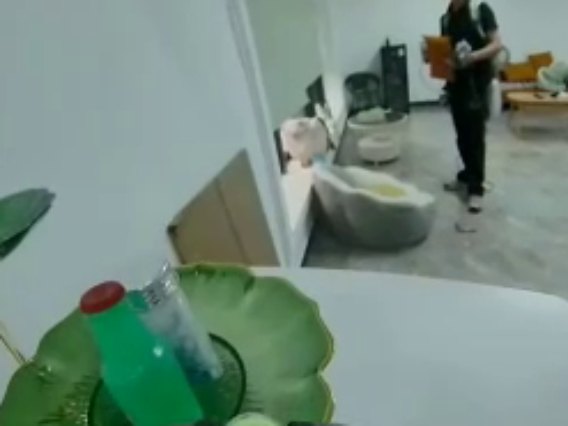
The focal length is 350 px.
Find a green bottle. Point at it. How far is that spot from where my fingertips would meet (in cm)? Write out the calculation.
Where the fingertips would meet: at (275, 412), depth ≈ 11.0 cm
Green bottle: at (146, 383), depth ≈ 15.1 cm
Forward = object depth - fingertip depth = 15.1 - 11.0 = 4.1 cm
Right of the fingertips ≈ -5.7 cm
Down from the fingertips ≈ 0.7 cm
Distance = √(forward² + right² + down²) = √(4.1² + (-5.7)² + 0.7²) = 7.1 cm
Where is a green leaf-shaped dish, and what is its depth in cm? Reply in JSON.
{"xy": [274, 341], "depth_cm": 20.8}
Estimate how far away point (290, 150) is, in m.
2.905
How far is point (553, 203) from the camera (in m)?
2.180
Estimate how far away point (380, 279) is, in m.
0.473
